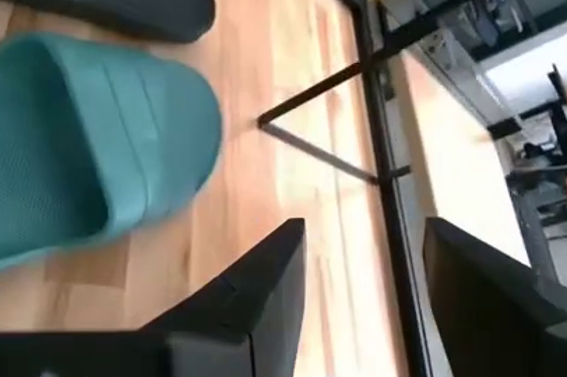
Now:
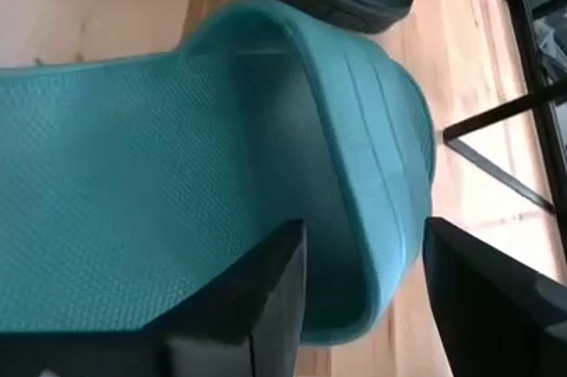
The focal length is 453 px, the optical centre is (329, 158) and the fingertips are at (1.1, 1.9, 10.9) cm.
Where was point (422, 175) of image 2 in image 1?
[201, 148]
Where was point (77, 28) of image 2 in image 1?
out of view
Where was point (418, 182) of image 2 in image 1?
[187, 151]
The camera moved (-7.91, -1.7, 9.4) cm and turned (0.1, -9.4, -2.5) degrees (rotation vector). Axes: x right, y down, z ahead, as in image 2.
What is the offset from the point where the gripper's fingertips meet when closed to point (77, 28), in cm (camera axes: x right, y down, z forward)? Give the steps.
Match in image 1: out of view, so can't triangulate
Estimated depth ~ 15.1 cm
Right of the camera = (x - centre x) * depth / focal length = (77 - 329) * 15.1 / 453 = -8.4 cm
Down from the camera = (y - centre y) * depth / focal length = (28 - 158) * 15.1 / 453 = -4.3 cm
From the fingertips = (right, down, depth) - fingertips = (-8.4, -4.3, 15.1) - (1.1, 1.9, 10.9) = (-9.5, -6.2, 4.2) cm
If I closed now, would that point be between the fingertips? no
